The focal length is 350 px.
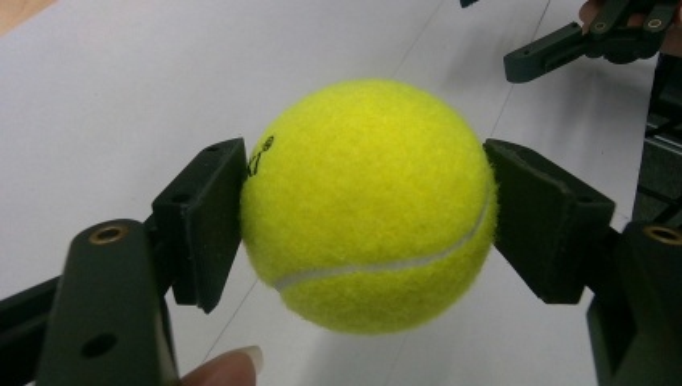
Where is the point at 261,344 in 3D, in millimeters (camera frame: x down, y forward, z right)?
(84, 192, -44)

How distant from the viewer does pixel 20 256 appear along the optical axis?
20.4 cm

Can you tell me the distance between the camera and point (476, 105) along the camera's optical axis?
286 mm

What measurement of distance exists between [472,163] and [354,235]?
1.40 inches

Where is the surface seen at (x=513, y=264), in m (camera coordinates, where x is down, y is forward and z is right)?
(0.020, 0.097, 0.048)

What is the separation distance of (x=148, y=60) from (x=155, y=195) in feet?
0.420

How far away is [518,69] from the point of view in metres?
0.209

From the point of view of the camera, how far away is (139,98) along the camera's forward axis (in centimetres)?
26.4

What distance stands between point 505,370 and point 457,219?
158 millimetres

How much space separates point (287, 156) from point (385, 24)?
28.5 cm

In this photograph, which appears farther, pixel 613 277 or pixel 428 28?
pixel 428 28

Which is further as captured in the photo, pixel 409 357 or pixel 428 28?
pixel 428 28

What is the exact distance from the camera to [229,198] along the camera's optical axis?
0.095 meters

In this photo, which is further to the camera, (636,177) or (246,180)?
(636,177)

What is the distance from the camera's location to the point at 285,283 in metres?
0.090

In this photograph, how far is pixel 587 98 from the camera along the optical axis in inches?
11.74

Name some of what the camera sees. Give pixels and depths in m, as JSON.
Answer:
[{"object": "tennis ball", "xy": [365, 206], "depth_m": 0.081}]

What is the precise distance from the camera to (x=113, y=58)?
0.282 meters
